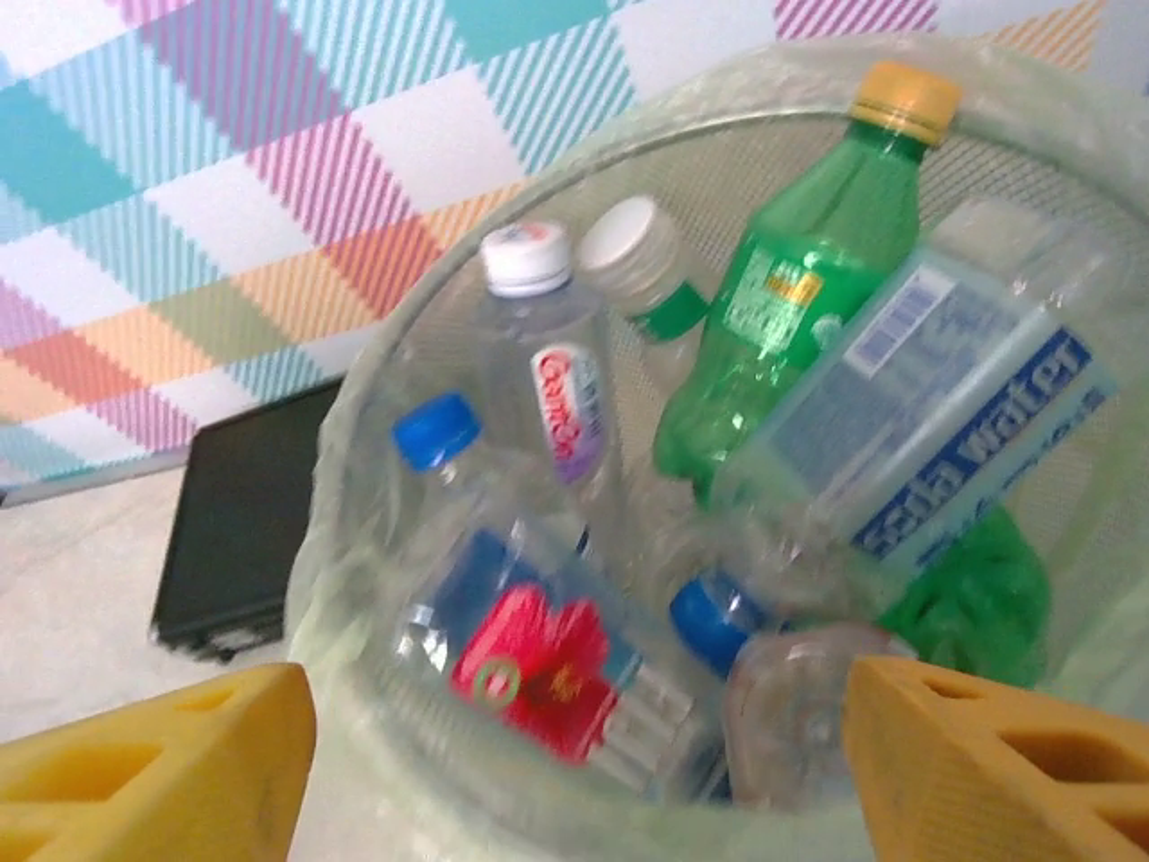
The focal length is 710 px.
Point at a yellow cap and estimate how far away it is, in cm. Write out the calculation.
Pixel: (907, 99)
Edge pixels: (862, 83), (952, 118)
Size in pixels = √((952 − 862)² + (118 − 83)²) = 97 px
True size ≈ 3.0 cm
Depth = focal length × true size / size in pixels = 710 × 3.0 / 97 = 22.0 cm
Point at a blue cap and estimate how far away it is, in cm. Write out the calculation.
Pixel: (440, 426)
Edge pixels: (403, 454), (469, 410)
Size in pixels = √((469 − 403)² + (454 − 410)²) = 79 px
True size ≈ 2.8 cm
Depth = focal length × true size / size in pixels = 710 × 2.8 / 79 = 25.2 cm
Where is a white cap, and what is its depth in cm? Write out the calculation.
Pixel: (528, 252)
Edge pixels: (483, 260), (570, 260)
Size in pixels = 570 − 483 = 87 px
True size ≈ 3.3 cm
Depth = focal length × true size / size in pixels = 710 × 3.3 / 87 = 26.9 cm
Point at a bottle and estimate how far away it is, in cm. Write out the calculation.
Pixel: (835, 232)
Edge pixels: (653, 451), (953, 83)
Size in pixels = √((953 − 653)² + (451 − 83)²) = 475 px
True size ≈ 15.9 cm
Depth = focal length × true size / size in pixels = 710 × 15.9 / 475 = 23.8 cm
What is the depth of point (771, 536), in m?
0.21
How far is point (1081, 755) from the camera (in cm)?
7.0
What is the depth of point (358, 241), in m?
0.54
